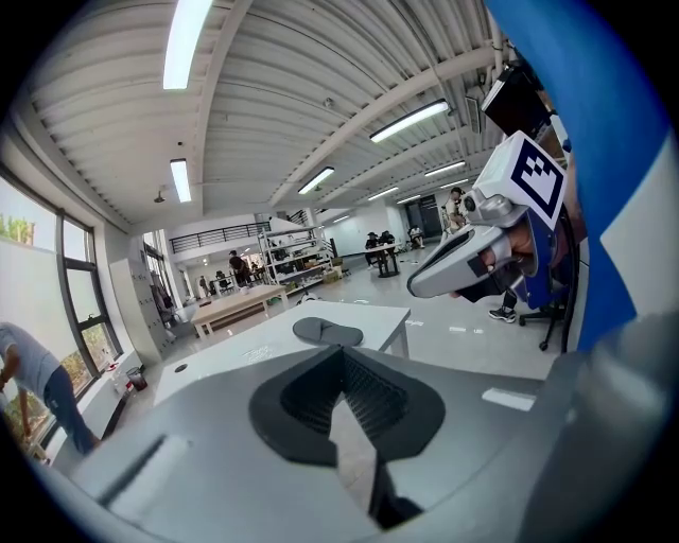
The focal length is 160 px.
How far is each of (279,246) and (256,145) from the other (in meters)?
2.717

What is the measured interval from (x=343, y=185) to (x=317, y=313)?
509.0cm

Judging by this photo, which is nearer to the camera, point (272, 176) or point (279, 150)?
point (279, 150)

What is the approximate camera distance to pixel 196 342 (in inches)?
97.79

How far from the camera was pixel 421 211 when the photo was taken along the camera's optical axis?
543.6 centimetres

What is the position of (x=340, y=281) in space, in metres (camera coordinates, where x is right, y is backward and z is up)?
(0.023, -4.850, -0.333)

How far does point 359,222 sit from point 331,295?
310.9 cm

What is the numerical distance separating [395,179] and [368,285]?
4.266 metres

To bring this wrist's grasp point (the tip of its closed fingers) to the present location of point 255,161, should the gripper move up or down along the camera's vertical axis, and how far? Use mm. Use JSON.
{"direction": "up", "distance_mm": 2078}

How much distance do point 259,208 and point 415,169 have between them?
5.250 metres

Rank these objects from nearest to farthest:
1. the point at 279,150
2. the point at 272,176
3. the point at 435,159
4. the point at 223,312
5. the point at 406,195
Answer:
the point at 223,312, the point at 279,150, the point at 272,176, the point at 435,159, the point at 406,195

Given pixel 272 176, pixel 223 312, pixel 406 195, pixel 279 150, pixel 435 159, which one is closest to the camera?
pixel 223 312

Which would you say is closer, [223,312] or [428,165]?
[223,312]

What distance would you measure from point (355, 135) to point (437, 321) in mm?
3368

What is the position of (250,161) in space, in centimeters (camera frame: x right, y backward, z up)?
(-161.4, -236.4, 199.8)

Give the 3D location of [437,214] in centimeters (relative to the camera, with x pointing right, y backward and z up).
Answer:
(372.2, -530.6, 212.5)

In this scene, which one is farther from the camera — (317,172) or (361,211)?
(361,211)

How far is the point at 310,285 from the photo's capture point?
5.230 m

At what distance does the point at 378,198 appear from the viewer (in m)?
5.341

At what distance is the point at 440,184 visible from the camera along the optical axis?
5018 millimetres

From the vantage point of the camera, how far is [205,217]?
3.338 meters

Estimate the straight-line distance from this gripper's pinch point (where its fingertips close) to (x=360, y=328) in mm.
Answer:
413

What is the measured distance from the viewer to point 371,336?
43.5cm

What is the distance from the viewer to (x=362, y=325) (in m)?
0.512

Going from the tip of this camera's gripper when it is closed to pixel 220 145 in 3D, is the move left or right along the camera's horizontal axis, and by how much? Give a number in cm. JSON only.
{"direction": "left", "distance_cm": 176.2}

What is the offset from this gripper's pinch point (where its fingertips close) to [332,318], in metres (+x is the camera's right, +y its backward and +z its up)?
(-0.035, -0.513, -0.139)

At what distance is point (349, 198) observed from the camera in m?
5.365
